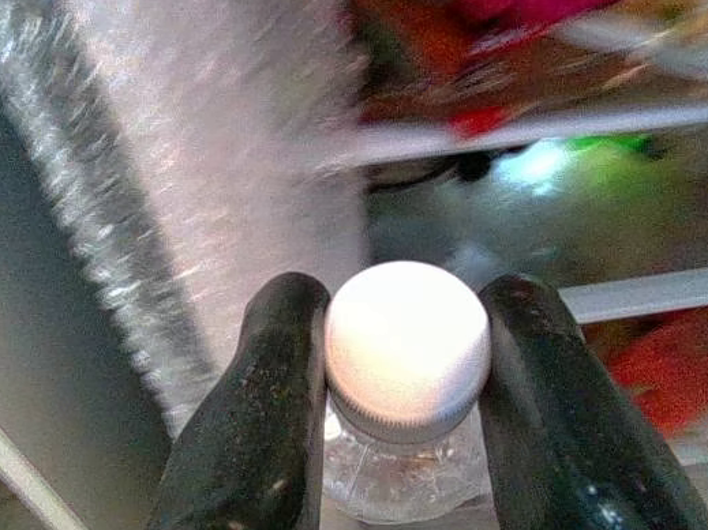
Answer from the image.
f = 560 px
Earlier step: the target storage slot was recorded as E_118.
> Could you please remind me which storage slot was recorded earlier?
Slot E_118.
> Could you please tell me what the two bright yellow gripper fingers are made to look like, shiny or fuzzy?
The fingers are dark, not yellow, and somewhat shiny.
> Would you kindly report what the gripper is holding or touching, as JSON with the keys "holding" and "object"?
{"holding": true, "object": "clear container with a white cap"}
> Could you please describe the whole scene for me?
A gripper with two dark fingers holds a clear container with a white, ridged cap in the foreground. Behind it, the background is badly blurred, with pale horizontal bars on the right that look like shelf edges and patches of red and green among them. On the left there is a broad pale area beside a dark grey one.
> The white cap at [405, 341] is how far from the camera? No need to be exact.
85 mm
